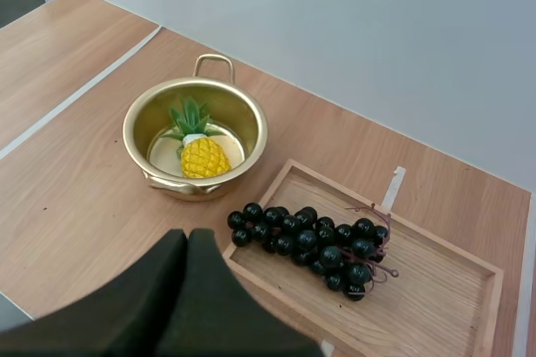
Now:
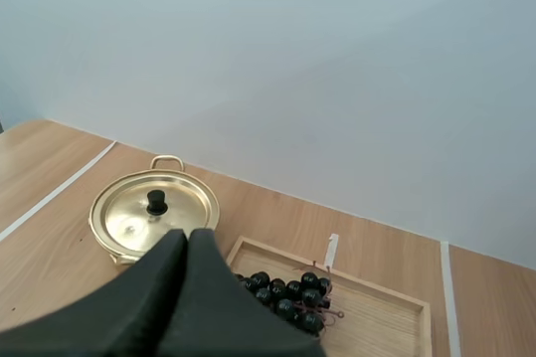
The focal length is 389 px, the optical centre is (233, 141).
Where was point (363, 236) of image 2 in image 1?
[435, 174]
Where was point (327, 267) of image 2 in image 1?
[387, 213]
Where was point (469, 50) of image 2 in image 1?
out of view
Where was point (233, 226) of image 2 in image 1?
[283, 144]
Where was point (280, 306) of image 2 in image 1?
[326, 254]
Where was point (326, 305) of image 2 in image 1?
[379, 259]
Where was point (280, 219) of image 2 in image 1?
[340, 141]
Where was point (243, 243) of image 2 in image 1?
[292, 167]
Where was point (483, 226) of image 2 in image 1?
out of view
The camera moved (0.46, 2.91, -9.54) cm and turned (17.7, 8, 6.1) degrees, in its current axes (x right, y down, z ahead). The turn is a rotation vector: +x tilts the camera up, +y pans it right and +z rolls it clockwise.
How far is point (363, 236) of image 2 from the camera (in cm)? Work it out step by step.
Match in image 1: (435, 174)
Lens distortion: small
Without the rotation = (435, 174) rotated by (-17.7, -8, -6.1) degrees = (390, 276)
Shift in y = 276 - 236 = 40 px
Pixels from centre = 276 - 141 = 135 px
Depth = (focal length × move down - pixels from centre × move ahead) / shift = (389 × 2.91 - 135 × (-9.54)) / 40 = (1131.99 - (-1287.9)) / 40 = 2419.89 / 40 = 60.5 cm
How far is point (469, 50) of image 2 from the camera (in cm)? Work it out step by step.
Match in image 1: out of view, so can't triangulate
Depth by eye ≈ 46.1 cm
